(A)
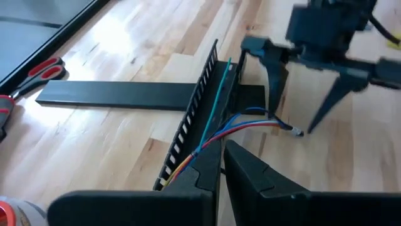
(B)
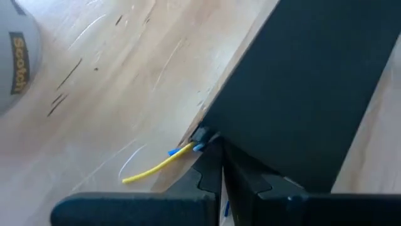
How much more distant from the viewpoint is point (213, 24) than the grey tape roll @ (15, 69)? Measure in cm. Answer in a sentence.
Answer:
That's about 3.0 cm.
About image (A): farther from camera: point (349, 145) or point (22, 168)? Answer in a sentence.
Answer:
Point (22, 168) sits farther back.
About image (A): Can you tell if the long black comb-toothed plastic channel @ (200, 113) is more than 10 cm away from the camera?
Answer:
Yes
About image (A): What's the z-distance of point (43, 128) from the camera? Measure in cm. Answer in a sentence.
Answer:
It's roughly 33.8 cm from the lens.
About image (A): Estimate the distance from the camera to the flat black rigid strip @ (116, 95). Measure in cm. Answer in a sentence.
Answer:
I'd say 35.0 cm.
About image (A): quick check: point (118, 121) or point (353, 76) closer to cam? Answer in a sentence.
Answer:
The nearer one is point (353, 76).
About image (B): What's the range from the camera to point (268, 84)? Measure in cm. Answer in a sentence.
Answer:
That's 12.8 cm.
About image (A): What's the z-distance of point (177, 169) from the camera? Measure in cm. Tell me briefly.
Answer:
Approximately 25.5 cm.
